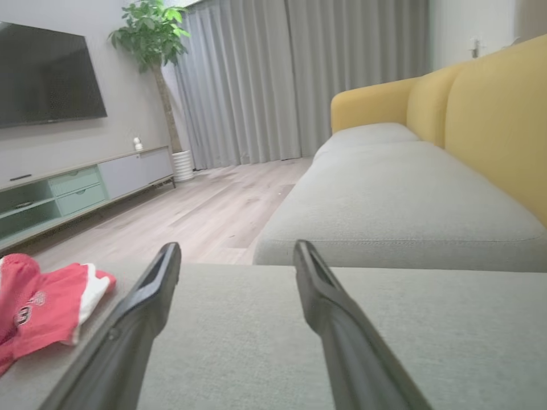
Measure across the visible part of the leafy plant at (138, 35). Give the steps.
Physical span ~ 78.5 cm
Edges: (111, 41), (181, 28)
Span in pixels = sqrt((181 - 111)**2 + (41 - 28)**2) = 71 px
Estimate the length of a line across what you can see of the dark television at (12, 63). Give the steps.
Physical span ~ 75.2 cm
Edges: (8, 22), (19, 124)
Span in pixels = sqrt((19 - 8)**2 + (124 - 22)**2) = 103 px
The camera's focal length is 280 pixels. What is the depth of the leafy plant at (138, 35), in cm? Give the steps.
Depth = focal length * physical span / span in pixels = 280 * 78.5 / 71 = 309.6 cm
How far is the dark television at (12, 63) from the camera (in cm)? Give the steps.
Depth = focal length * physical span / span in pixels = 280 * 75.2 / 103 = 204.4 cm
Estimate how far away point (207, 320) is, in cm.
33.3
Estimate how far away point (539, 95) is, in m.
0.544
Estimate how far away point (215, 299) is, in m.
0.376
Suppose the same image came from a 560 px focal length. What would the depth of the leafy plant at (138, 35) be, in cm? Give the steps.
Depth = focal length * physical span / span in pixels = 560 * 78.5 / 71 = 619.2 cm
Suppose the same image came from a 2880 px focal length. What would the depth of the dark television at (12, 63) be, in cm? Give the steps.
Depth = focal length * physical span / span in pixels = 2880 * 75.2 / 103 = 2102.7 cm
